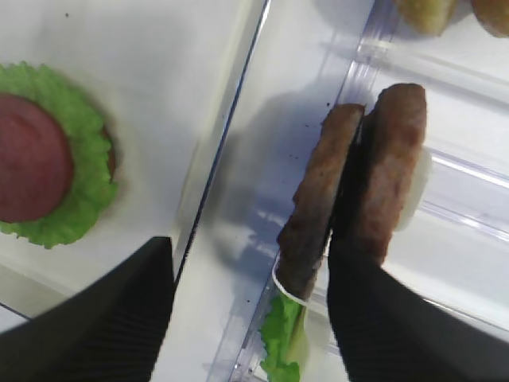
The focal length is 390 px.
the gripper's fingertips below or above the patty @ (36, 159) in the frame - below
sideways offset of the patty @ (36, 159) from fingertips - left by 13 centimeters
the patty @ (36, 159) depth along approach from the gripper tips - 12 centimeters
